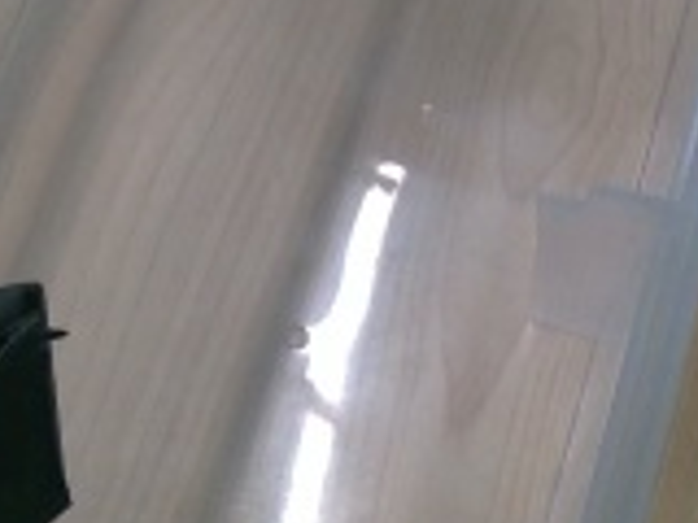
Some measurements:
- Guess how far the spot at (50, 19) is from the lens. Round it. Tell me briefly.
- Roughly 27 cm from the viewpoint.
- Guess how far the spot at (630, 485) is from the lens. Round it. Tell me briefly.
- Roughly 21 cm from the viewpoint.
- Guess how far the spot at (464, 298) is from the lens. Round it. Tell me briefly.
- Roughly 23 cm from the viewpoint.
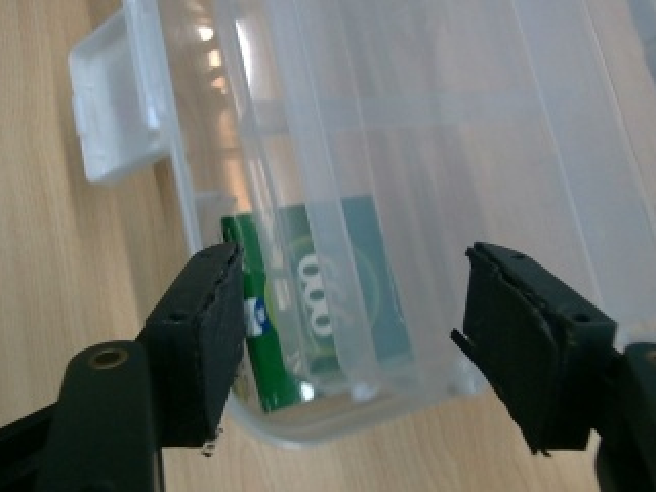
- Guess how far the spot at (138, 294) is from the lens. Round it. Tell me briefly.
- Roughly 24 cm from the viewpoint.
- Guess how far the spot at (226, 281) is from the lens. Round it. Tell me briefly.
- Roughly 9 cm from the viewpoint.
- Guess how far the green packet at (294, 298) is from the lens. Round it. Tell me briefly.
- Roughly 19 cm from the viewpoint.
